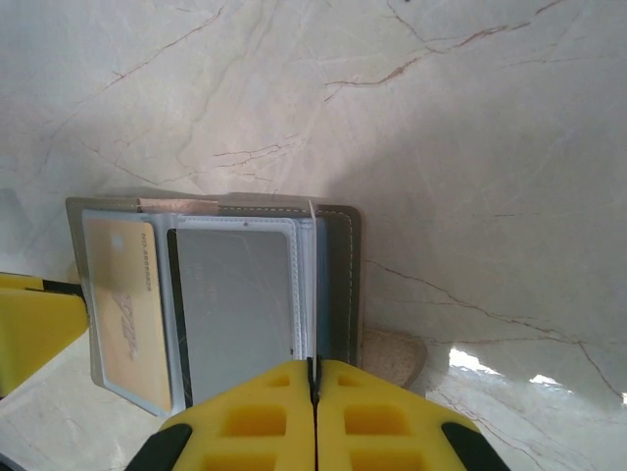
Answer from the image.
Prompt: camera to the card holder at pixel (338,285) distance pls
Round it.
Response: 13 cm

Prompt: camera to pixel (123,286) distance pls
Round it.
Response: 17 cm

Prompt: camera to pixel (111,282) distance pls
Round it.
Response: 18 cm

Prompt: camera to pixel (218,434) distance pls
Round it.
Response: 6 cm

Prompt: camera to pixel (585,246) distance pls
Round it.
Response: 10 cm

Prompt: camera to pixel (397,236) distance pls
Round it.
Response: 12 cm

